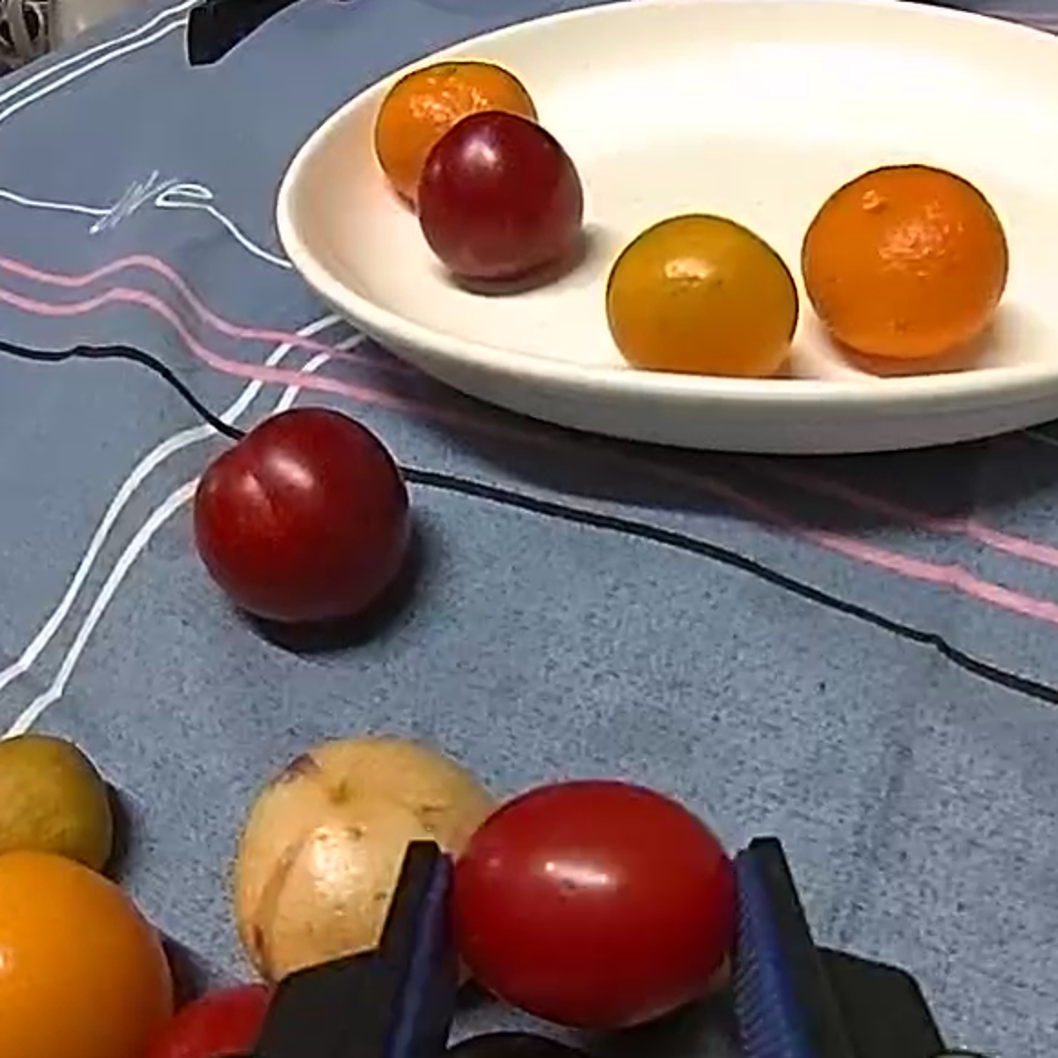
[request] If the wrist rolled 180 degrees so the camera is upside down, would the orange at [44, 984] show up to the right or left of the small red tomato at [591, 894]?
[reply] right
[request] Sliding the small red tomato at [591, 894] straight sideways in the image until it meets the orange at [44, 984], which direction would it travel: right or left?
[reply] left
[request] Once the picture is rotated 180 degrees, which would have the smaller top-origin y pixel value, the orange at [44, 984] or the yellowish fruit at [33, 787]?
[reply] the orange
